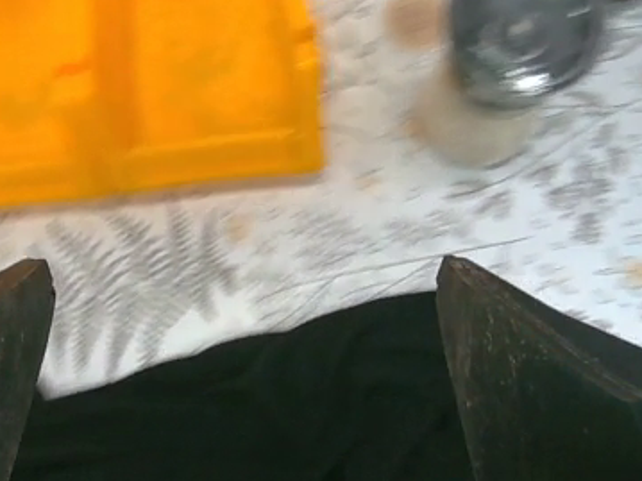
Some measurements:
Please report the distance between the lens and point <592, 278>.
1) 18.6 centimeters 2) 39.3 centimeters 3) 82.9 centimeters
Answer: 2
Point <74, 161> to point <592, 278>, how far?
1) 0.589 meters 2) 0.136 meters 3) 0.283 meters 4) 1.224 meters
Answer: 3
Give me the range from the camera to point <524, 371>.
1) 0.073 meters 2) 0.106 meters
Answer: 2
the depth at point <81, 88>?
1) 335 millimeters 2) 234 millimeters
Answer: 1
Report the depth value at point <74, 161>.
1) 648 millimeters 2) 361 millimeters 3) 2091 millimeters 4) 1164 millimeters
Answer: 2
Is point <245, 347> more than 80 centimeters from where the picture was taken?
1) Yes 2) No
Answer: 2
